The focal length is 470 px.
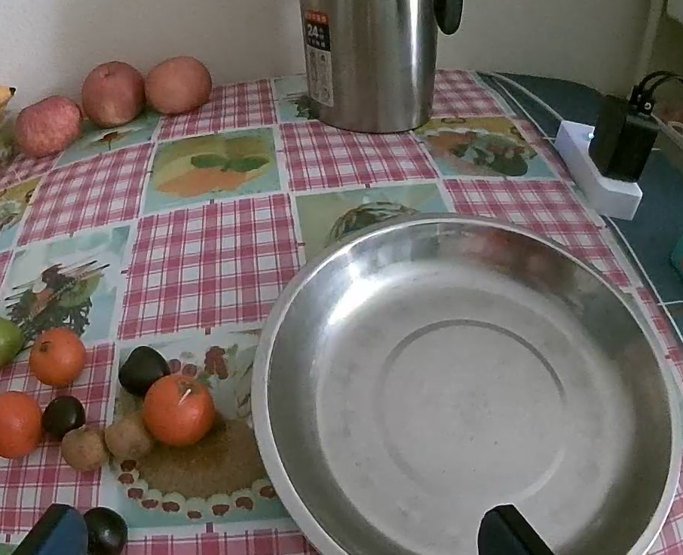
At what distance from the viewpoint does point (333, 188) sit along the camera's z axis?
37.3 cm

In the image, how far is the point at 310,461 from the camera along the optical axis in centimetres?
21.1

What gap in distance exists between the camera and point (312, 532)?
6.53 inches

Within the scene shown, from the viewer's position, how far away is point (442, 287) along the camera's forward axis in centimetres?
29.9

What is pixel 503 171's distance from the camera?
1.309 feet

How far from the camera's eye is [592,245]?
34.0cm

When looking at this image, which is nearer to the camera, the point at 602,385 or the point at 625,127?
the point at 602,385

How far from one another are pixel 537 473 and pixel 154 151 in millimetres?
424

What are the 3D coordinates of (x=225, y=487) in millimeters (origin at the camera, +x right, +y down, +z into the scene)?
(-58, 105, 210)

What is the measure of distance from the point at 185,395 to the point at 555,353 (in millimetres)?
220

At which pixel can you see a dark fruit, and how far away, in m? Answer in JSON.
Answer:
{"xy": [103, 533], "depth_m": 0.172}

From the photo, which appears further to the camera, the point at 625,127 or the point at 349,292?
the point at 625,127

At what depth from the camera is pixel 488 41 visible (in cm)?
54.7

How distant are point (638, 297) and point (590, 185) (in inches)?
4.55

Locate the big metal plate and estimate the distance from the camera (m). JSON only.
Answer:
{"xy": [467, 415], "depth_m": 0.240}

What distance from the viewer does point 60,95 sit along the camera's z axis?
450 millimetres

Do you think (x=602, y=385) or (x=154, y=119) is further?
(x=154, y=119)

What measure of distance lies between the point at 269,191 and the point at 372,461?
0.23 metres

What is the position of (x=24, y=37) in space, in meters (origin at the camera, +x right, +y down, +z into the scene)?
(-0.364, -0.326, 0.418)
